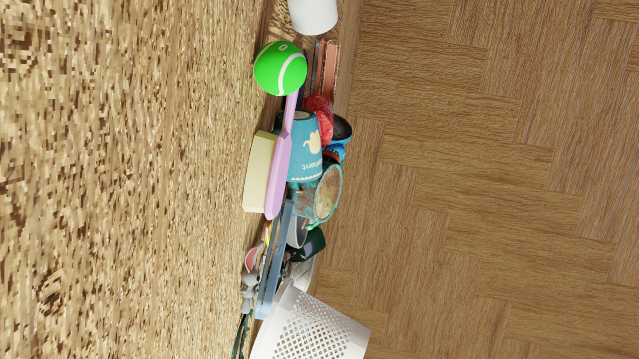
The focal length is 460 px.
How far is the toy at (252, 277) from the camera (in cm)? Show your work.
Opposite edges: (257, 243), (246, 314)
Physical size ≈ 11.0 cm
Size in pixels = sqrt((257 - 246)^2 + (314 - 243)^2) = 72 px
Distance = focal length * physical size / size in pixels = 460 * 11.0 / 72 = 70.3 cm
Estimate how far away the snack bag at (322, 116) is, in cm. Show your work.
Opposite edges: (307, 96), (330, 141)
Physical size ≈ 10.1 cm
Size in pixels = sqrt((330 - 307)^2 + (141 - 96)^2) = 51 px
Distance = focal length * physical size / size in pixels = 460 * 10.1 / 51 = 91.1 cm
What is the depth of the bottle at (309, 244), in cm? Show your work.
Opposite edges: (283, 261), (323, 235)
Physical size ≈ 11.6 cm
Size in pixels = sqrt((323 - 283)^2 + (261 - 235)^2) = 48 px
Distance = focal length * physical size / size in pixels = 460 * 11.6 / 48 = 111.2 cm
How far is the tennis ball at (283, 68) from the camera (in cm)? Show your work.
Opposite edges: (280, 40), (280, 96)
Physical size ≈ 6.8 cm
Size in pixels = 96 - 40 = 56 px
Distance = focal length * physical size / size in pixels = 460 * 6.8 / 56 = 55.9 cm
